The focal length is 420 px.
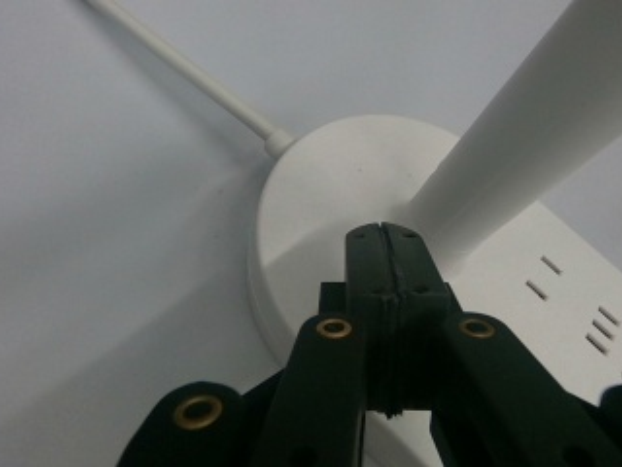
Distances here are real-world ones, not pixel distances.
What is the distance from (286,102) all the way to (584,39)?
0.135 metres

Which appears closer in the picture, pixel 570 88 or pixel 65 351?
pixel 570 88

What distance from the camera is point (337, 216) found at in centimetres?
12.4

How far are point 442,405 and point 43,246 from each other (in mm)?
122

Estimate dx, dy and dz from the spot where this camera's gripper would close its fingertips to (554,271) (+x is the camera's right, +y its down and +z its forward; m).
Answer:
(0.063, 0.005, 0.021)

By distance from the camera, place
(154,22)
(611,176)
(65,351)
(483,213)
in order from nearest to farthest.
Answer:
(483,213)
(65,351)
(154,22)
(611,176)

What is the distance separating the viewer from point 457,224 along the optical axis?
8.7cm

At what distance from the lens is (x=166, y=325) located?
12.9 centimetres

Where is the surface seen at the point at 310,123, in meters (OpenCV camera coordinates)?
(0.000, -0.047, 0.181)

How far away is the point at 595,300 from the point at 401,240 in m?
0.087

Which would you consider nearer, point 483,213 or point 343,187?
point 483,213

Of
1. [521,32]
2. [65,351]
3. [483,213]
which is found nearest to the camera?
[483,213]

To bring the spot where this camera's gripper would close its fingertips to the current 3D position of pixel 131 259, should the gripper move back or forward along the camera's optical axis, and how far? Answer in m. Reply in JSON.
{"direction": "forward", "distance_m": 0.023}

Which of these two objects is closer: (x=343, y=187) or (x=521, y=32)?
(x=343, y=187)

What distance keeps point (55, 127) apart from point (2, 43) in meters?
0.043

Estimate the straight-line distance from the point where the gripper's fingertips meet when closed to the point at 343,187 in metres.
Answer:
0.028

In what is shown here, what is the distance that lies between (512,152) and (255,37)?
0.502ft

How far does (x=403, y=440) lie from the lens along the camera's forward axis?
85 mm

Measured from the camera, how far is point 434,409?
0.253ft

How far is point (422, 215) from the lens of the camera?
9.1cm

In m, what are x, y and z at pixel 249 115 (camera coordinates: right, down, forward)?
(-0.022, -0.042, 0.153)

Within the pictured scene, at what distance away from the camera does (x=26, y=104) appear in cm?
15.3

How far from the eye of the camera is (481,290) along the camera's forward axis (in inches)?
4.84

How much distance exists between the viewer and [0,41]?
0.163 metres

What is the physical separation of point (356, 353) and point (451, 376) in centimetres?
1.7

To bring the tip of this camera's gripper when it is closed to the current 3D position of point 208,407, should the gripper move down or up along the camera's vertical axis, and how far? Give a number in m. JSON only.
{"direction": "down", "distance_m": 0.016}

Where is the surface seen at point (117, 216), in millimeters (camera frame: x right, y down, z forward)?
(-62, -5, 141)
